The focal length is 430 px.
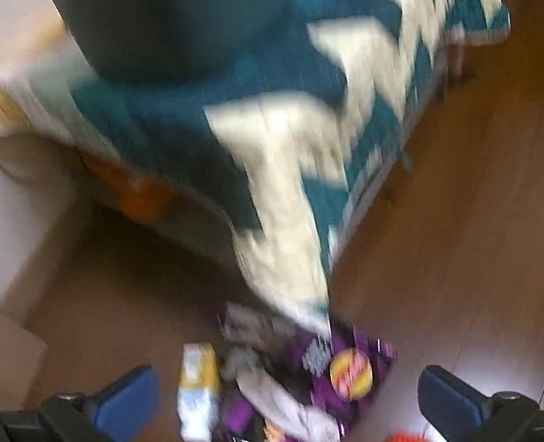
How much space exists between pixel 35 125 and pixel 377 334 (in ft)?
1.780

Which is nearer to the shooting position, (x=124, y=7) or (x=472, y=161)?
(x=124, y=7)

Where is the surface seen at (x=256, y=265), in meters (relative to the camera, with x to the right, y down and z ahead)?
(-0.012, 0.033, 0.334)

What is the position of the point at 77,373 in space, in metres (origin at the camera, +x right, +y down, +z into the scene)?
(-0.316, 0.236, 0.628)

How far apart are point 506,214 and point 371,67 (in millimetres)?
421

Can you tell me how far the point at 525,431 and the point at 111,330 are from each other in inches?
26.78

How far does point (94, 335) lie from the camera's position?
66.1cm

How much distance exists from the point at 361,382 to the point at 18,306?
23.88 inches

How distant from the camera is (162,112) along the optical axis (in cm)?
36.3

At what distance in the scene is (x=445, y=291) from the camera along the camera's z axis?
23.83 inches

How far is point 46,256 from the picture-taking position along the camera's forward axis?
73.3 cm

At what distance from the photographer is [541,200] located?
66.5 centimetres

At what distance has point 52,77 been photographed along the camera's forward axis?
454 mm

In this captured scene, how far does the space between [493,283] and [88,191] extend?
676 mm

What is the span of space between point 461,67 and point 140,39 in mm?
725

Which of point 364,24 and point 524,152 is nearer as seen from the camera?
point 364,24

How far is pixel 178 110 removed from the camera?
0.358 meters

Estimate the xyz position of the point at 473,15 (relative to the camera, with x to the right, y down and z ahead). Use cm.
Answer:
(34.4, -37.0, 65.8)

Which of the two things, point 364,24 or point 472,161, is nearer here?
point 364,24

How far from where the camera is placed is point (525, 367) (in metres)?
0.516

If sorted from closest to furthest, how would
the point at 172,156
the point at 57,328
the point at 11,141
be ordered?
1. the point at 172,156
2. the point at 11,141
3. the point at 57,328

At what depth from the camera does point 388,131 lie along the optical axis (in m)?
0.485

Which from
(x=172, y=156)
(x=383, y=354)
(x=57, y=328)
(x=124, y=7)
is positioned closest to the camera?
(x=124, y=7)
